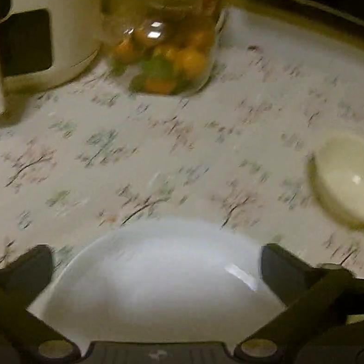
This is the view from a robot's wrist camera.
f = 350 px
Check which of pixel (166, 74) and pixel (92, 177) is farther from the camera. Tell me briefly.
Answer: Comparing how far pixel (166, 74) and pixel (92, 177) are from the camera, the farther is pixel (166, 74).
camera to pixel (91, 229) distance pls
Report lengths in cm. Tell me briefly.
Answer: Seen from the camera, pixel (91, 229) lies at a depth of 26.9 centimetres.
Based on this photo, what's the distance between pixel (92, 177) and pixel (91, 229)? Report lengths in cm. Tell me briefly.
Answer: The distance from pixel (92, 177) to pixel (91, 229) is 5.3 centimetres.
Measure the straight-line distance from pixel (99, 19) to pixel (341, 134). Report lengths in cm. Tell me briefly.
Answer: The segment joining pixel (99, 19) and pixel (341, 134) has a length of 29.9 centimetres.
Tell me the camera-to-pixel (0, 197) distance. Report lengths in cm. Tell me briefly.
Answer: The camera is separated from pixel (0, 197) by 26.9 centimetres.
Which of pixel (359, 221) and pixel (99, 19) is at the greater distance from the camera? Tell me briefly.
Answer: For pixel (359, 221) versus pixel (99, 19), the deeper object is pixel (99, 19).
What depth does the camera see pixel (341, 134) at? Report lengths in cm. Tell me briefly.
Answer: Relative to the camera, pixel (341, 134) sits at a depth of 34.6 centimetres.
